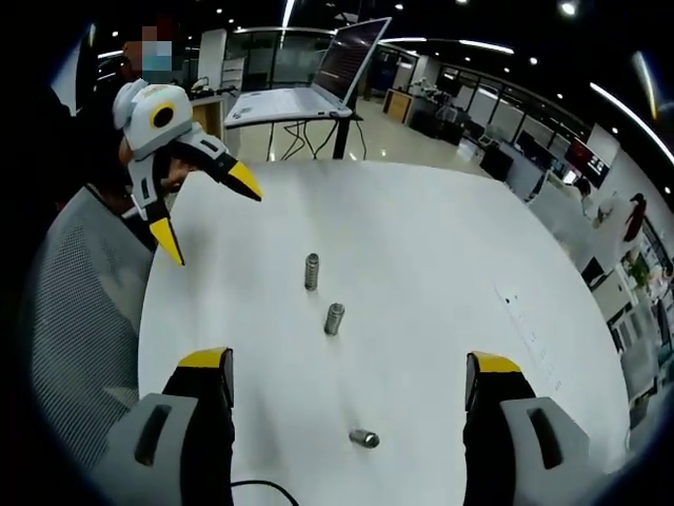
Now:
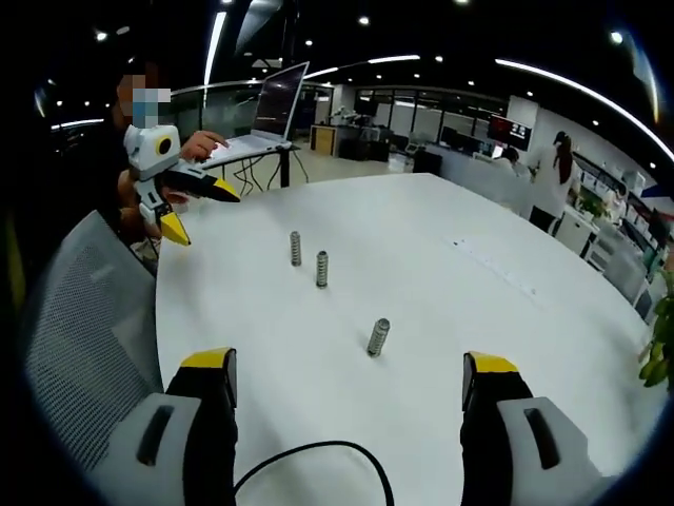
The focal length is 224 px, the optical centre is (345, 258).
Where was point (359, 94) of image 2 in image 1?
[444, 70]
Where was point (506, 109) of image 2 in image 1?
[587, 135]
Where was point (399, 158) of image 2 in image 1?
[470, 146]
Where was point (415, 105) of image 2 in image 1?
[498, 99]
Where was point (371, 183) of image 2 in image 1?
[437, 179]
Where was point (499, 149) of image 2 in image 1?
[572, 175]
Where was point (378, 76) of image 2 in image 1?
[467, 58]
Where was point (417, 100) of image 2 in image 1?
[501, 94]
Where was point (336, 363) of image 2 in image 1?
[313, 434]
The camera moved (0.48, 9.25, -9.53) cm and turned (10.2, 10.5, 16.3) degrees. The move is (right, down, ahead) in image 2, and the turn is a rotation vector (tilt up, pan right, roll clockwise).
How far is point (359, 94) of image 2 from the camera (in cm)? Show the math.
Match in image 1: (444, 70)
Lens distortion: too large to triangulate
Estimated depth ~ 521.3 cm
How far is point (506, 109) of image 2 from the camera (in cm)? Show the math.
Match in image 1: (587, 135)
Lens distortion: too large to triangulate
Estimated depth ~ 340.6 cm
